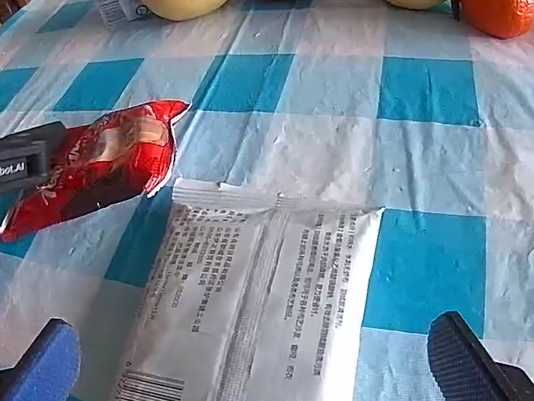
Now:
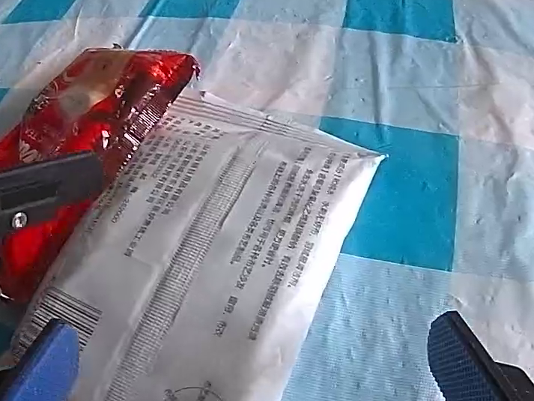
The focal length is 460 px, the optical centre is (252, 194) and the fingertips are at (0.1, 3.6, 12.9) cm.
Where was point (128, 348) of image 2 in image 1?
out of view
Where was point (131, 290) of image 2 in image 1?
[206, 358]
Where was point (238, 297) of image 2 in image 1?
[298, 344]
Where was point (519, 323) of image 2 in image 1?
out of view
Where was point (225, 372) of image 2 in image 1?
out of view
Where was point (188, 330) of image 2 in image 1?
[263, 380]
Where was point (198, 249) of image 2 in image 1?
[255, 315]
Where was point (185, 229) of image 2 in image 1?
[239, 301]
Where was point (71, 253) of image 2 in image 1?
[140, 338]
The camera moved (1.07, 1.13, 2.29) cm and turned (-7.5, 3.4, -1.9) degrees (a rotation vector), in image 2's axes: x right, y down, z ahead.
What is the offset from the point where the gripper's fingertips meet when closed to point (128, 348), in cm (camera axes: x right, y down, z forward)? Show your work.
Same point in image 1: out of view, so can't triangulate
Depth: about 11.9 cm
Right of the camera: about -3.4 cm
Down from the camera: about 4.3 cm
Offset = (right, down, depth) - fingertips = (-3.4, 4.3, 11.9) - (0.1, 3.6, 12.9) = (-3.5, 0.7, -1.0) cm
Between the fingers? maybe
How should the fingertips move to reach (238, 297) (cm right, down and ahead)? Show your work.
Same point in image 1: (298, 344)
Lens distortion: too large to triangulate
Depth: about 12.4 cm
Right of the camera = (x - centre x) * depth / focal length = (238 - 252) * 12.4 / 460 = -0.4 cm
Down from the camera = (y - centre y) * depth / focal length = (297 - 194) * 12.4 / 460 = 2.8 cm
Offset = (right, down, depth) - fingertips = (-0.4, 2.8, 12.4) - (0.1, 3.6, 12.9) = (-0.5, -0.8, -0.5) cm
Between the fingers? yes
